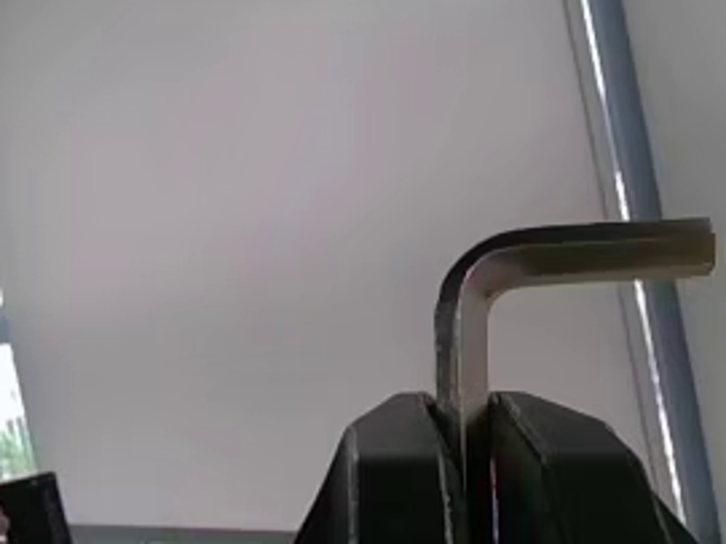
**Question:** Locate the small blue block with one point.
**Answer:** not in this picture

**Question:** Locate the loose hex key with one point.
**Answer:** (542,274)

